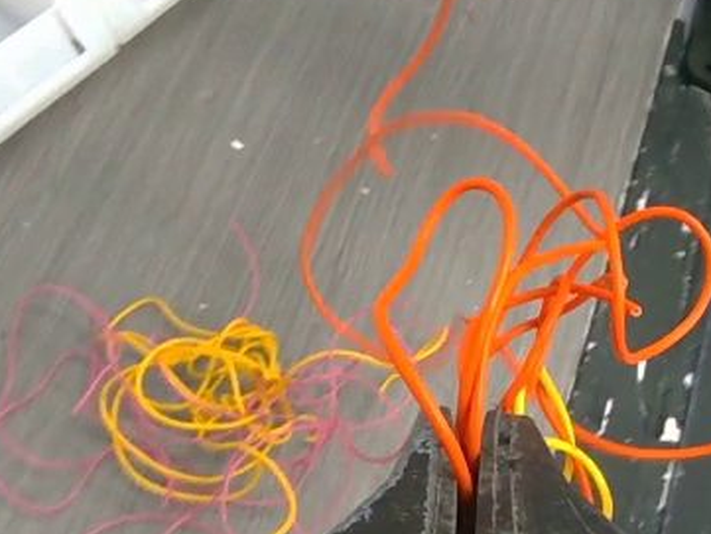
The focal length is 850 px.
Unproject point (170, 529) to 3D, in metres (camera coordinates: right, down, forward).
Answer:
(-0.072, 0.105, 0.350)

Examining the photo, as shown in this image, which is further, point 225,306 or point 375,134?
point 375,134

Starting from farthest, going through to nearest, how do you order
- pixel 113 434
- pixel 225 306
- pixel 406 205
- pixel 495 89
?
1. pixel 495 89
2. pixel 406 205
3. pixel 225 306
4. pixel 113 434

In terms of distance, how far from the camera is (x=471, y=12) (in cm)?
47.0

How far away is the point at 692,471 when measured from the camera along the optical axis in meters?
0.393

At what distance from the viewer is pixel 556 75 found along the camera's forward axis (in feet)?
1.533

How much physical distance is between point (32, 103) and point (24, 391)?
0.115m

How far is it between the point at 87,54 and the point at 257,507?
0.659 ft

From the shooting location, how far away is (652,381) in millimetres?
409

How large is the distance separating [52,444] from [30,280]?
0.069 meters

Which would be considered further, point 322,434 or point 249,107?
point 249,107

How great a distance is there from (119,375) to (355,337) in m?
0.100

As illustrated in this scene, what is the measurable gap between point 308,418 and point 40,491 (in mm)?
106

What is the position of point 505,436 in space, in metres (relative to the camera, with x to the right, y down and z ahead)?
(0.022, 0.025, 0.123)

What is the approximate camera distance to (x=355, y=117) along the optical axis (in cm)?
43.4

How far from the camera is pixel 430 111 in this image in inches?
17.43

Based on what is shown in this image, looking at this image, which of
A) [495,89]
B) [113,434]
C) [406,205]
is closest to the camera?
[113,434]

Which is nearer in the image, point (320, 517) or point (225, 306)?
point (320, 517)

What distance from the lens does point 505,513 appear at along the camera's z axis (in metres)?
0.095

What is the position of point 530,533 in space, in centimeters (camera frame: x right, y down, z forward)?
(1.8, 2.8, 8.6)

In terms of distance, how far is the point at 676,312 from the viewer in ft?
1.400

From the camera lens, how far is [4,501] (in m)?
0.344

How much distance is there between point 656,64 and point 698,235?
0.110 meters
